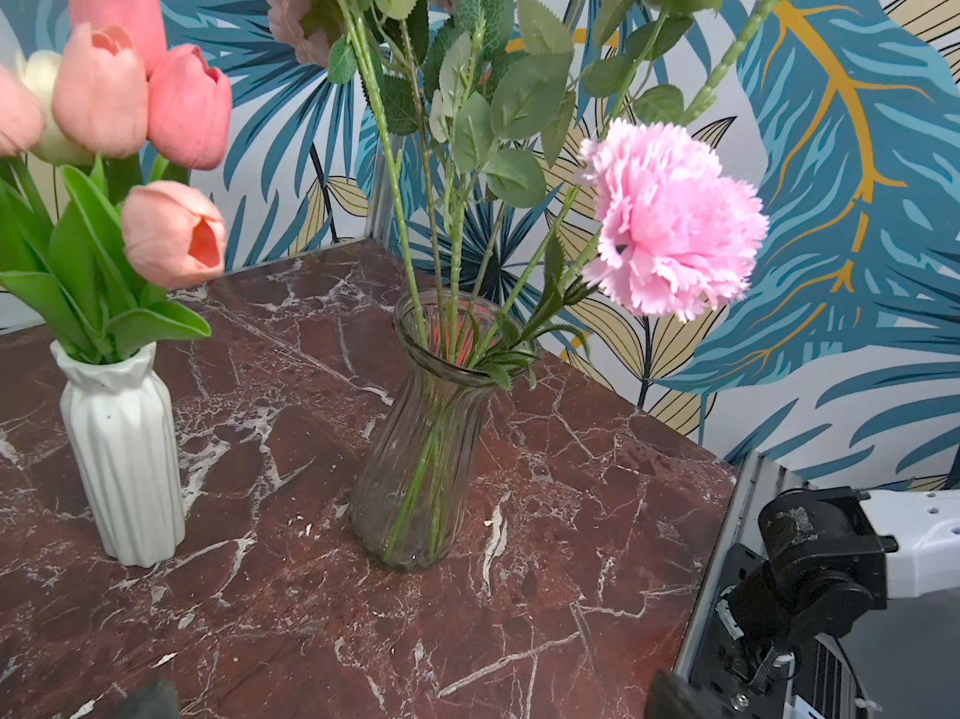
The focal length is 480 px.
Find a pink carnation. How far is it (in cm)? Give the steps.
Pixel: (673, 220)
Opposite edges: (675, 126), (675, 317)
Size in pixels = 317 - 126 = 191 px
True size: about 6.4 cm
Distance = focal length * true size / size in pixels = 480 * 6.4 / 191 = 16.1 cm
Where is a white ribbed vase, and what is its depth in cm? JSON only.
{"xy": [122, 466], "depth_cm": 31.0}
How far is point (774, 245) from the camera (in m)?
0.594
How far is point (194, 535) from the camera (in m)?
0.415
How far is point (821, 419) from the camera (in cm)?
63.7
